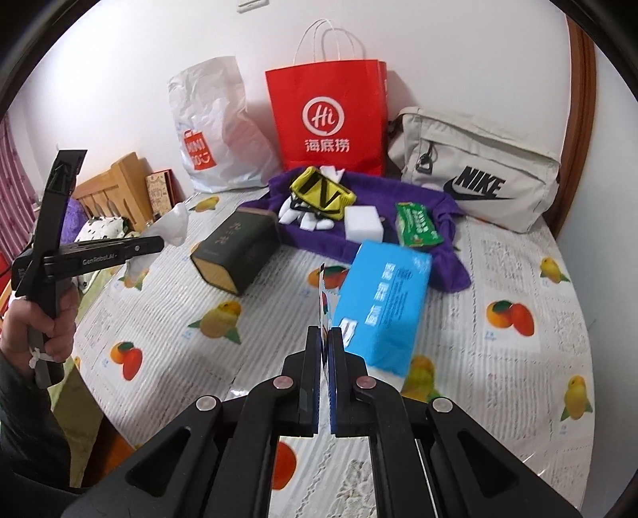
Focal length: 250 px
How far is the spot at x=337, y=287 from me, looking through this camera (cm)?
32.3 cm
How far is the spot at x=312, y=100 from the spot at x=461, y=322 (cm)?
46.1 cm
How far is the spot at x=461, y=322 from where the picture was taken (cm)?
26.4 cm
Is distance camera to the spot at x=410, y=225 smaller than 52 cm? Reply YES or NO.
YES
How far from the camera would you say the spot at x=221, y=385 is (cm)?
23.8 cm
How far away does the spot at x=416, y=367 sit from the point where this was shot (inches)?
9.3 in
